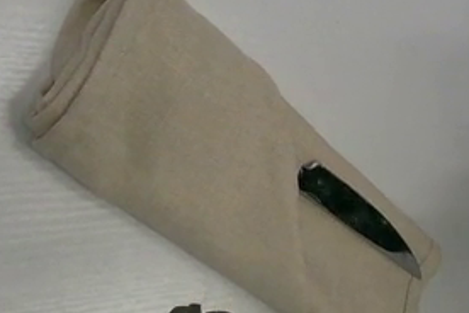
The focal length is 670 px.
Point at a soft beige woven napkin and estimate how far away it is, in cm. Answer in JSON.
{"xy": [152, 111], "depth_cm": 27.3}
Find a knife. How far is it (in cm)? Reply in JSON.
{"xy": [318, 182], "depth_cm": 33.6}
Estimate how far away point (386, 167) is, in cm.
39.2
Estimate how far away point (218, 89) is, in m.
0.29
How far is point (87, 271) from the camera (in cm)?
29.8
